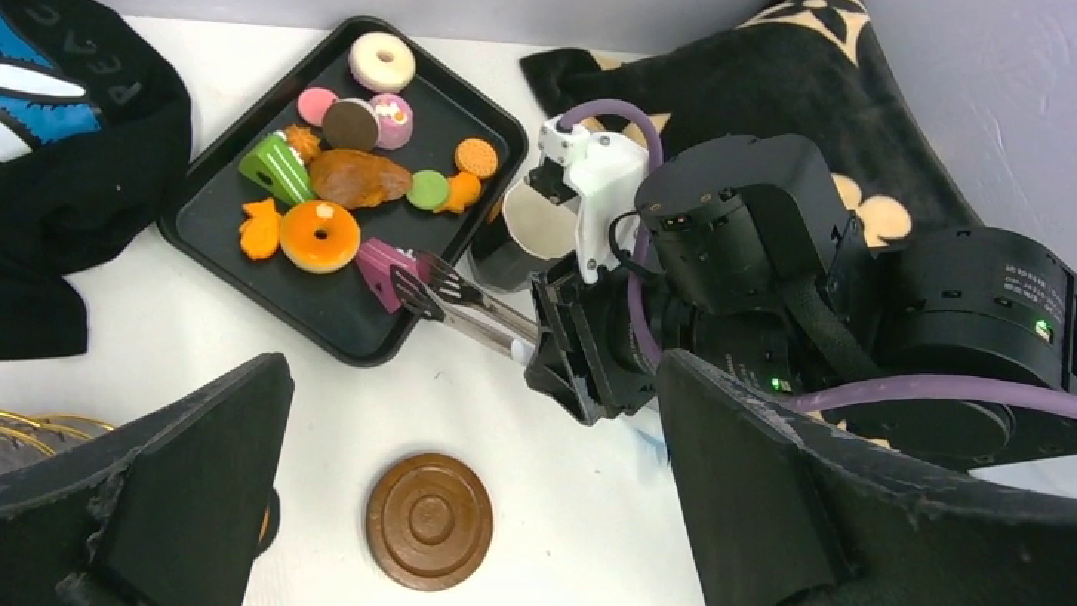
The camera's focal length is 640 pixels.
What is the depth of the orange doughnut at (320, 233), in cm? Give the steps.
Real size ≈ 6.9 cm
Edges: (280, 237), (360, 237)
Apparent size = 360 - 280 = 80 px
Depth = focal length × real size / apparent size = 640 × 6.9 / 80 = 55.2 cm
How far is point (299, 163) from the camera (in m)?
0.59
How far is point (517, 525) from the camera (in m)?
0.57
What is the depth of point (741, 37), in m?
0.68
